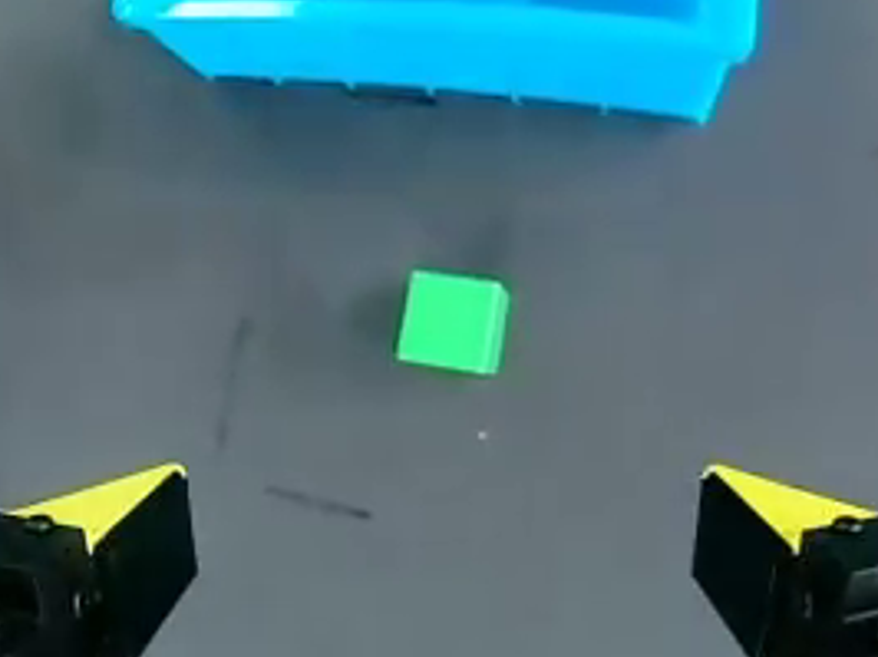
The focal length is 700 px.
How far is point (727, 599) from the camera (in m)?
0.095
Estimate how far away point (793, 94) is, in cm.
24.9
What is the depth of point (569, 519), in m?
0.232
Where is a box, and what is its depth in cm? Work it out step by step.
Pixel: (453, 321)
Endpoints: (400, 313), (507, 332)
Span in the image = √((507 − 400)² + (332 − 313)²) = 109 px
Real span ≈ 3.6 cm
Depth = focal length × real span ÷ span in the image = 700 × 3.6 ÷ 109 = 23.1 cm
